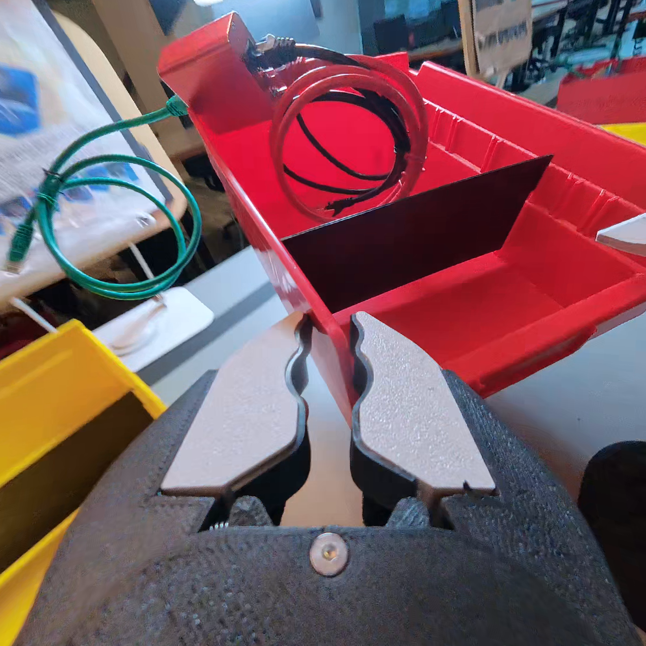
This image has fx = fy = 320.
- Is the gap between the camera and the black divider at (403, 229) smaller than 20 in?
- Yes
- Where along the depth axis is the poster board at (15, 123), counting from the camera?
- 14.1 in or so.
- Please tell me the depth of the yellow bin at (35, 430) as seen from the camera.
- The yellow bin at (35, 430) sits about 14.6 in away.
